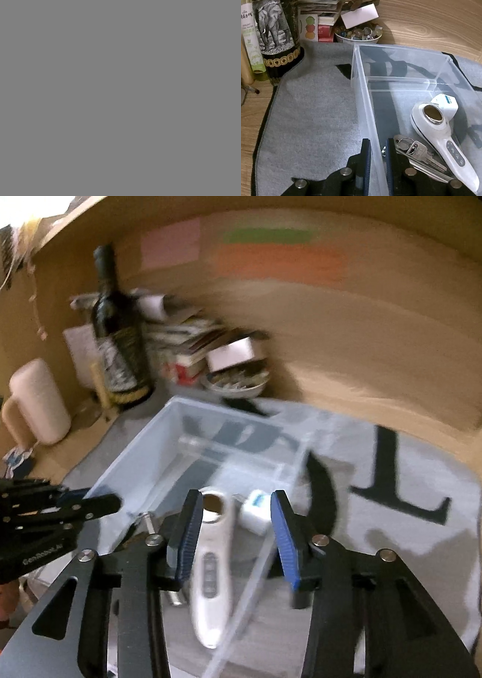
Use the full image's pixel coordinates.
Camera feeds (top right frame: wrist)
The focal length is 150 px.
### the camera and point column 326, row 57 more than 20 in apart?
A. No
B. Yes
A

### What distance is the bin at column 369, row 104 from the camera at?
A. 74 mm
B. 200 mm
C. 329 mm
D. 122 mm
D

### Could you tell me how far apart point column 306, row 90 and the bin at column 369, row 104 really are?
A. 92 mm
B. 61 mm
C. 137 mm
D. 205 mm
C

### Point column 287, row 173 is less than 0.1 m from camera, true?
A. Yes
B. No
B

